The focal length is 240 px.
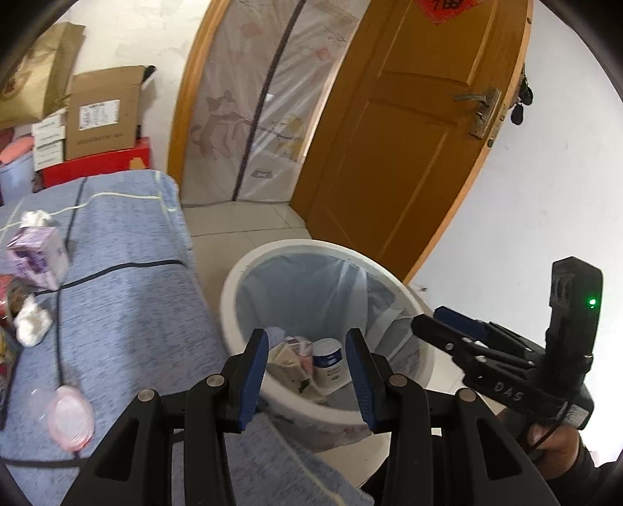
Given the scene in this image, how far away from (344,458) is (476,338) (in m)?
0.588

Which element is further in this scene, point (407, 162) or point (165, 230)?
point (407, 162)

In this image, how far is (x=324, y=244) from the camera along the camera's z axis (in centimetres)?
33.5

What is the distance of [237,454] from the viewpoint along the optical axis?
0.114 metres

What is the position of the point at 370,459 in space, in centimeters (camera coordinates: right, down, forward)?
(18.5, 55.9, 53.3)

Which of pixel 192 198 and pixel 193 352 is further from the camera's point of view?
pixel 192 198

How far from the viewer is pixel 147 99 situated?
517 mm

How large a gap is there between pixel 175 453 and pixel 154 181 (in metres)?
0.400

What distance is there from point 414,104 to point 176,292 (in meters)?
0.915

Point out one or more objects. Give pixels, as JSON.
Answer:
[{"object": "purple carton", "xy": [37, 257]}, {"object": "pink round lid", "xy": [72, 420]}]

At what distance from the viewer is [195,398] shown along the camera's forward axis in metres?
0.063

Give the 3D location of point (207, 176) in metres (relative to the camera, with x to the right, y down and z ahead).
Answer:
(-0.555, -0.525, 1.159)

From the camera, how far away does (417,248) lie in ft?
2.247

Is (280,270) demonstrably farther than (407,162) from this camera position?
No

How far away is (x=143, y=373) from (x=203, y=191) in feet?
4.260

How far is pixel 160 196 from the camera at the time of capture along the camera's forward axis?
12.28 inches

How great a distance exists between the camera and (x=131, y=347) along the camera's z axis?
5.44 inches

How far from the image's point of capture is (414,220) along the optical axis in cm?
69.5
